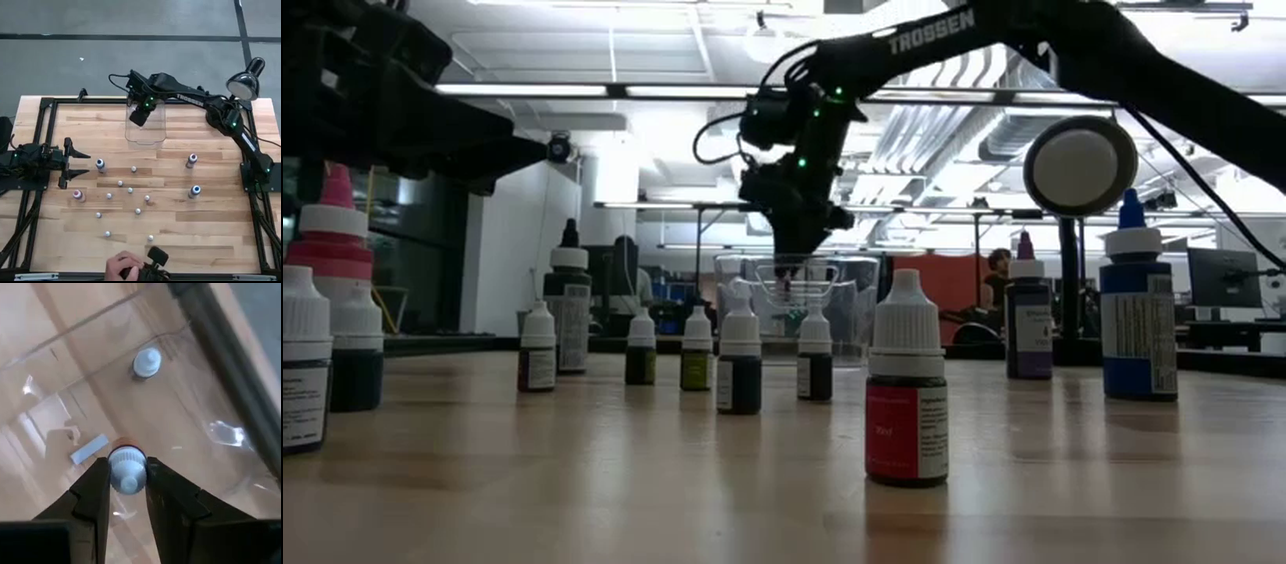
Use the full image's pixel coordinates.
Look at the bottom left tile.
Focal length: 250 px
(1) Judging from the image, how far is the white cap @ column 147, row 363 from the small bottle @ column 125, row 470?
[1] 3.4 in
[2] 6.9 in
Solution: [1] 3.4 in
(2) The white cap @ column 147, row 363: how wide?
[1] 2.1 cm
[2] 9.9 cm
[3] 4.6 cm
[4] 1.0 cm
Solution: [1] 2.1 cm
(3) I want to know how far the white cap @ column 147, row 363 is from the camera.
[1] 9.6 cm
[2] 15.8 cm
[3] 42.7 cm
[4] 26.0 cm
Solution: [2] 15.8 cm
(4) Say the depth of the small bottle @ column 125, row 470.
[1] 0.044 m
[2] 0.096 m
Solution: [2] 0.096 m
